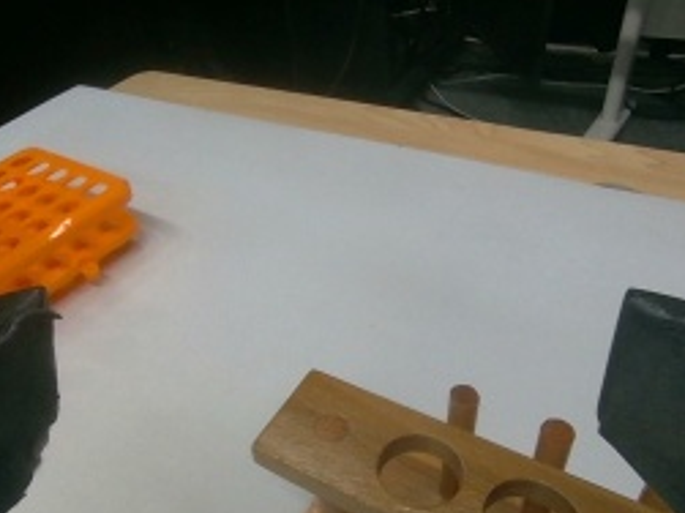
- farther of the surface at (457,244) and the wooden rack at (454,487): the surface at (457,244)
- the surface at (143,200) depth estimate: 44.6 centimetres
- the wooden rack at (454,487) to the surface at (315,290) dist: 19.4 centimetres
